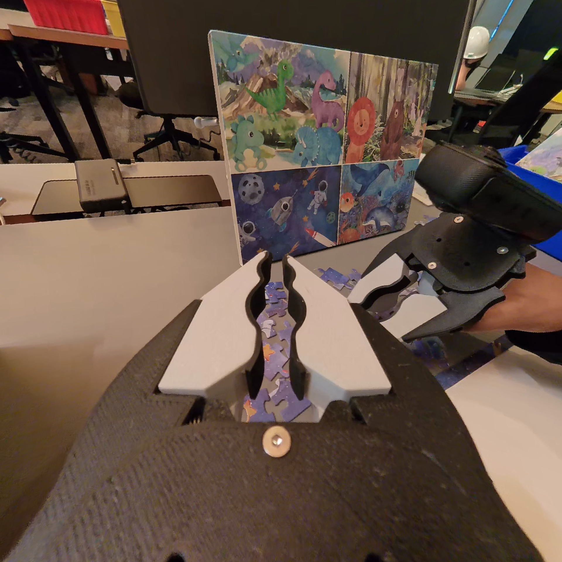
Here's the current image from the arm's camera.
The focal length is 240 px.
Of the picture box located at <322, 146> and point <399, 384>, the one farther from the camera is the picture box located at <322, 146>.
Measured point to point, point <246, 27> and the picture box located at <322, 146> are 129 mm apart.
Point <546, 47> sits 3557 mm from the camera.
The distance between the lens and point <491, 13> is 4637 mm.
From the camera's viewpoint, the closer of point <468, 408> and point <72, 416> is point <72, 416>.
